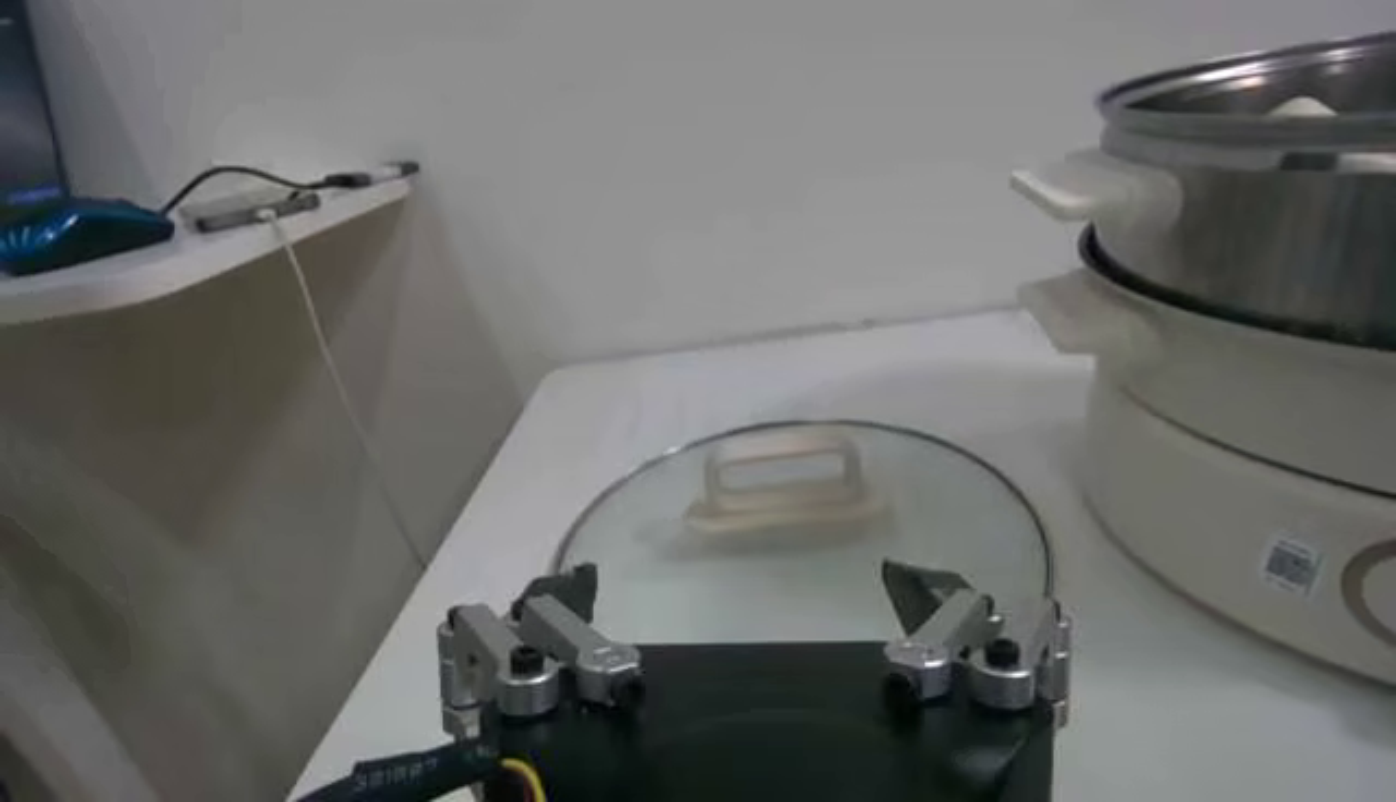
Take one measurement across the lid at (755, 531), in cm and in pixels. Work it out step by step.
Real size: about 28.5 cm
Opposite edges: (567, 535), (1038, 527)
Size in the image = sqrt((1038 - 567)^2 + (535 - 527)^2) = 471 px
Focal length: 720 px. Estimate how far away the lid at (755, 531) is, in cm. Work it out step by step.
Distance from the camera = focal length * real size / size in the image = 720 * 28.5 / 471 = 43.6 cm
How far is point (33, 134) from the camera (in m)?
0.658
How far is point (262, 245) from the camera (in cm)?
48.3
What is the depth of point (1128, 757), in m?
0.276
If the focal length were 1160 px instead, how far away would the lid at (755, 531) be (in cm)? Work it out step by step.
Distance from the camera = focal length * real size / size in the image = 1160 * 28.5 / 471 = 70.2 cm
